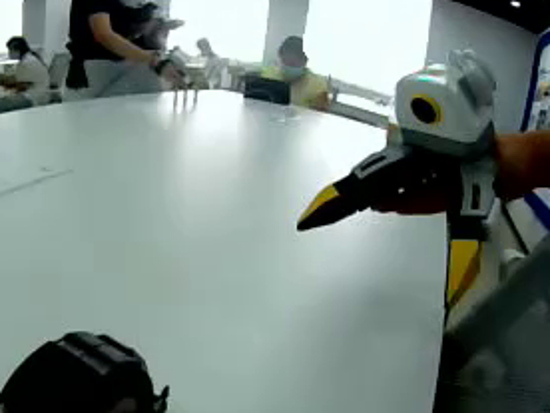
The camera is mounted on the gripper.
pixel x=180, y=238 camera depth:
47.5 cm
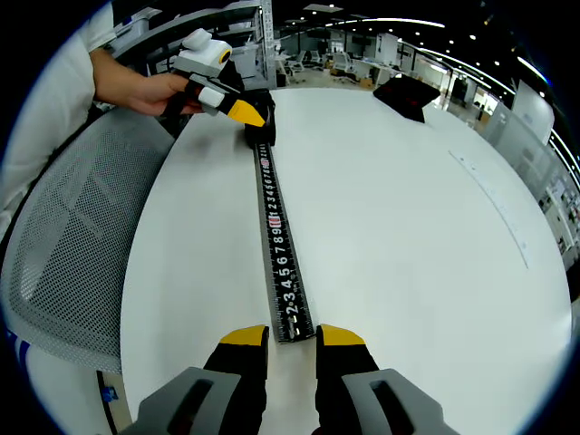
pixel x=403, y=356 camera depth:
10.7 cm
